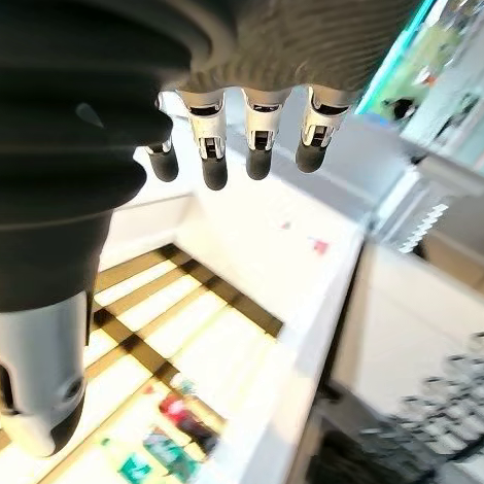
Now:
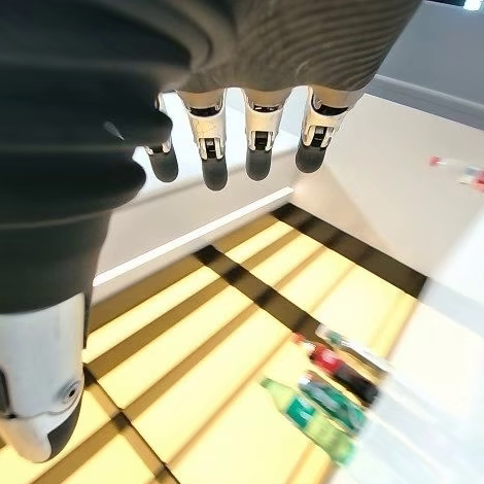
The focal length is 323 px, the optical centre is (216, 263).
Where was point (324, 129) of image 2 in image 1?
on the gripper
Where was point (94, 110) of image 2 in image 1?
on the gripper
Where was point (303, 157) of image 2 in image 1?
on the gripper
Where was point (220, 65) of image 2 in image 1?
on the gripper
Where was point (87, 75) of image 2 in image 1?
on the gripper
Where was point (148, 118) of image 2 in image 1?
on the gripper
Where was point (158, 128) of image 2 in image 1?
on the gripper
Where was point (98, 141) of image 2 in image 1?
on the gripper
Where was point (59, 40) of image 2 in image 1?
on the gripper
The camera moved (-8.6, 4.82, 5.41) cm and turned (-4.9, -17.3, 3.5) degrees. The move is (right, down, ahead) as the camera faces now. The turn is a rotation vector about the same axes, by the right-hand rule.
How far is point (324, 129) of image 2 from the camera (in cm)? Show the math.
Same point in image 1: it moves with the camera, so can't triangulate
Depth by eye: about 13.2 cm
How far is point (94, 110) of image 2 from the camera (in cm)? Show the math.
Same point in image 1: it moves with the camera, so can't triangulate
Depth by eye: about 6.0 cm
